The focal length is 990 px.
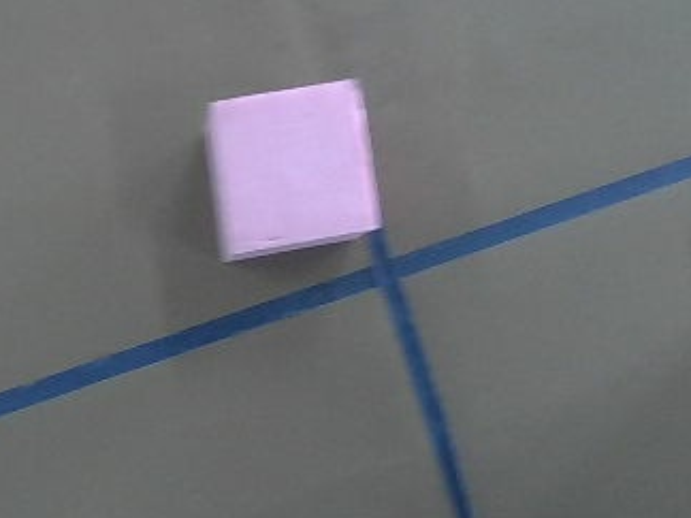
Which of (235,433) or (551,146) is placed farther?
(551,146)

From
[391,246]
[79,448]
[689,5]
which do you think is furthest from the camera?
[689,5]

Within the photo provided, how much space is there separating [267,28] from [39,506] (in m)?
0.232

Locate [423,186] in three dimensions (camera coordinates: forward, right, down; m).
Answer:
(0.457, 0.035, -0.033)

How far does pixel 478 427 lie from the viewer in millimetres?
454

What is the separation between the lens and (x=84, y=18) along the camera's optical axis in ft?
1.420

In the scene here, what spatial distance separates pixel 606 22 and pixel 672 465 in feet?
0.678

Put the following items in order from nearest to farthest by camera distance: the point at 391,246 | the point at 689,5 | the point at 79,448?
1. the point at 79,448
2. the point at 391,246
3. the point at 689,5

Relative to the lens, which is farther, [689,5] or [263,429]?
[689,5]

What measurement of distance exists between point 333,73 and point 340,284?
97 mm

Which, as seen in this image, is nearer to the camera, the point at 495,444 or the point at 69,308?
the point at 69,308

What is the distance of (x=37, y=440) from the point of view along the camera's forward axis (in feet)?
1.370

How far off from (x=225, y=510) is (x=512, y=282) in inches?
6.42

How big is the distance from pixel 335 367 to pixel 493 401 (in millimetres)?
73

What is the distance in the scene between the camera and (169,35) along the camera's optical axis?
440 millimetres

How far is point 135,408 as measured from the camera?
1.398ft

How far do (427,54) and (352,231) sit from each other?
0.119 meters

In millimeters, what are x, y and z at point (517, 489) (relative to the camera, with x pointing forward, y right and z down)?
(455, 75, 101)

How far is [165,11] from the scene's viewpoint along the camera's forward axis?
0.440 m

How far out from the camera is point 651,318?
473mm

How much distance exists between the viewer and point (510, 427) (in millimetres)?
456

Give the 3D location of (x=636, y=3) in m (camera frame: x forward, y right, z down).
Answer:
(0.482, 0.139, -0.123)

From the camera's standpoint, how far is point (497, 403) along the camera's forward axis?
45.6 cm
